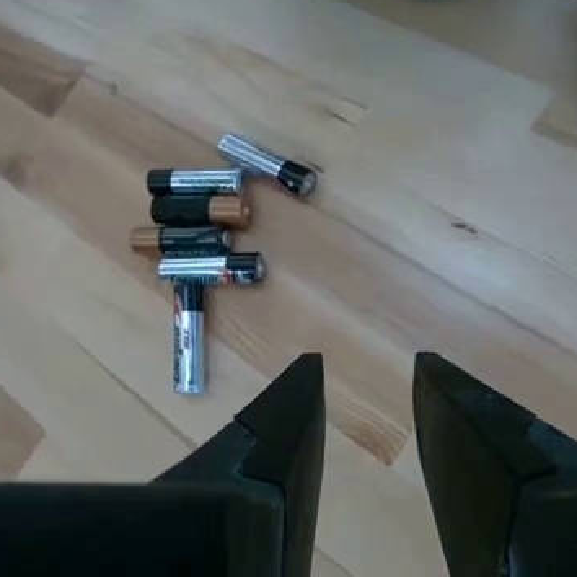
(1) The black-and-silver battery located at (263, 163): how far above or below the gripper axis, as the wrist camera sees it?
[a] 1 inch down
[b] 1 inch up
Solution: b
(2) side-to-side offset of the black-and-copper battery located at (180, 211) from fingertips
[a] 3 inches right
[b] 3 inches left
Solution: b
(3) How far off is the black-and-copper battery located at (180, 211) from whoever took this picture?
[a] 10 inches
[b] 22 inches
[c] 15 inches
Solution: a
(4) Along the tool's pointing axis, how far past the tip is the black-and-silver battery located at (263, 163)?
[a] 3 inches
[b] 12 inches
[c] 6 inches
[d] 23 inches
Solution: c
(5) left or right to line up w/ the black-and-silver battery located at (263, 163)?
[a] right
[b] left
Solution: b
